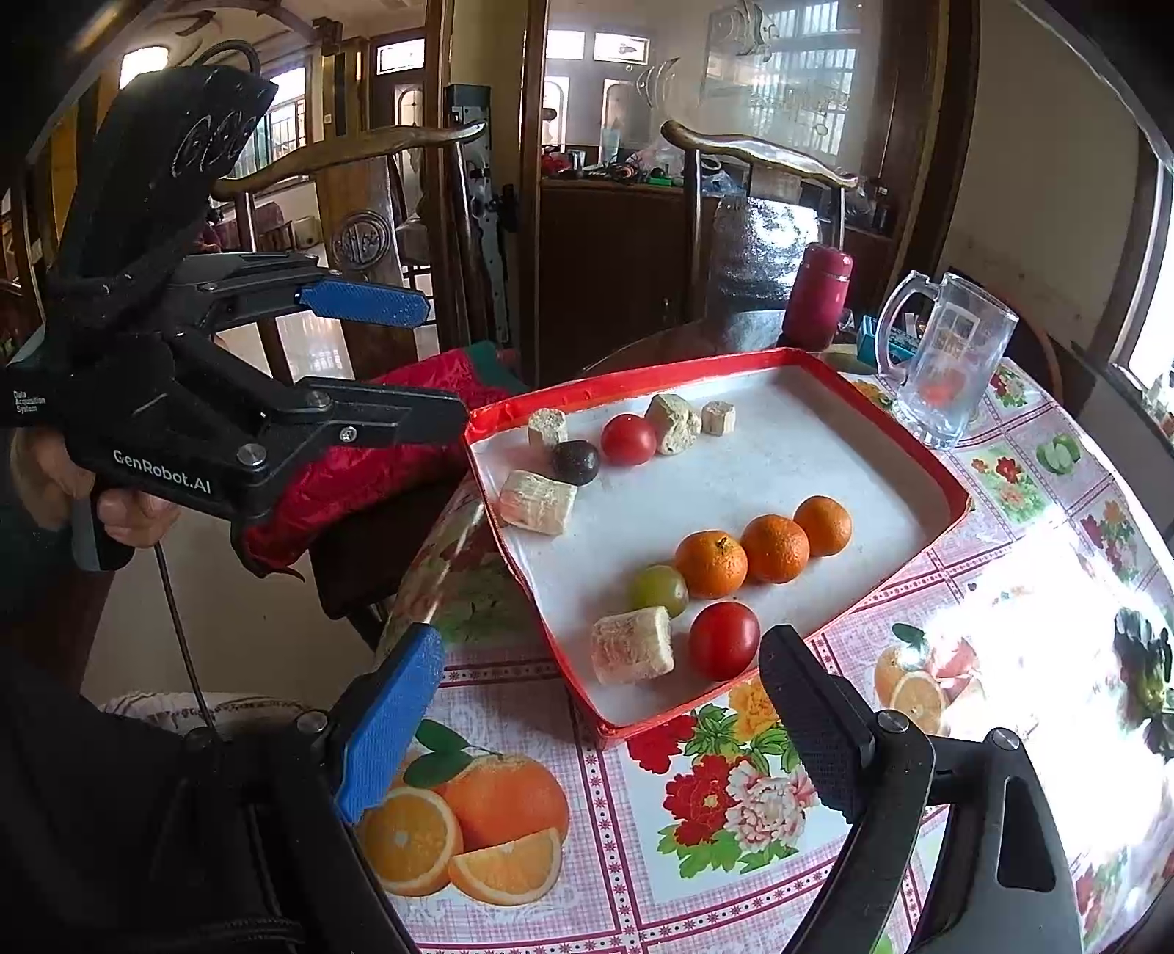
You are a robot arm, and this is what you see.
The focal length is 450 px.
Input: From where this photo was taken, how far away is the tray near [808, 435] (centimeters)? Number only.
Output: 32
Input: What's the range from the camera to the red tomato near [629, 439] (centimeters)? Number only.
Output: 26
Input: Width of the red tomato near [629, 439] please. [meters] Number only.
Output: 0.03
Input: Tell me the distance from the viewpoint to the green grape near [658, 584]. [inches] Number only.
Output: 8
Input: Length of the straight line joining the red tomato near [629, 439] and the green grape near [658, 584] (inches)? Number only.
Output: 4
